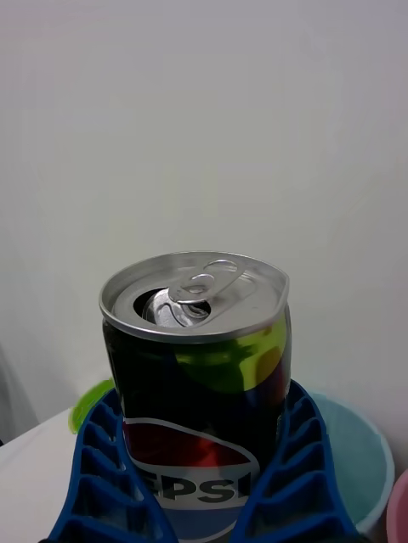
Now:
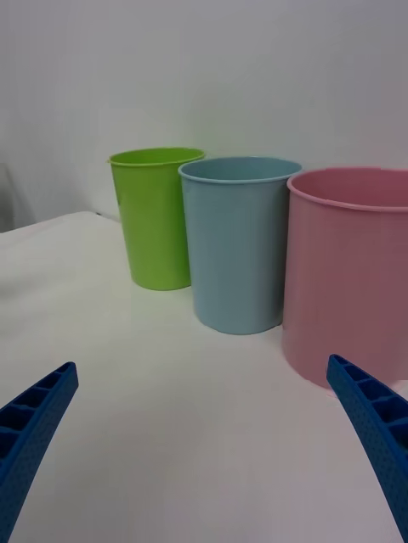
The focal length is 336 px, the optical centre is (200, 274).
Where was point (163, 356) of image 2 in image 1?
out of view
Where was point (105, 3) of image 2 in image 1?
[73, 205]
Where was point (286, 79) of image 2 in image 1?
[311, 287]
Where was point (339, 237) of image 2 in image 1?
out of view
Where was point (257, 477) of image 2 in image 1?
out of view
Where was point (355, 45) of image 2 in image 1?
out of view
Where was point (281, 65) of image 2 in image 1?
[300, 270]
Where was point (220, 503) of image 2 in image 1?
out of view
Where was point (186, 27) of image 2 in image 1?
[162, 225]
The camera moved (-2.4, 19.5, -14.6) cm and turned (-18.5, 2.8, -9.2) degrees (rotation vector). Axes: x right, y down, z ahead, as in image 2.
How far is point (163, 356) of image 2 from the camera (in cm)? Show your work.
In image 1: out of view, so can't triangulate
Estimated depth ~ 44.8 cm
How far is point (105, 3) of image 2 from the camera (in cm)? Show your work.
In image 1: (73, 205)
Lens distortion: too large to triangulate
Estimated depth ~ 63.0 cm
